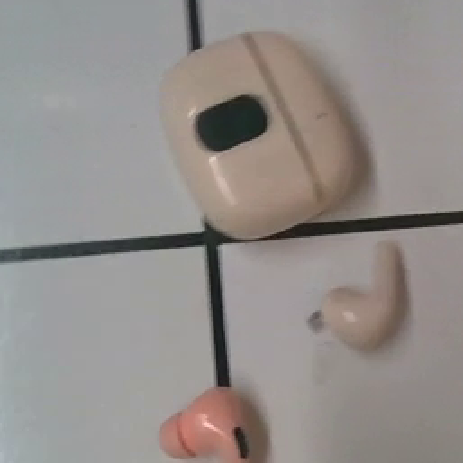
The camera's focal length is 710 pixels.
How far back from the lens is the pink earbud at (215, 442) (cm)? -> 17.7 cm
Does the closed cream case at (260, 132) measure less than 6.2 cm from side to side? Yes or no? -> Yes
What's the depth of the cream earbud at (368, 312) in this frame (cm)? -> 19.1 cm
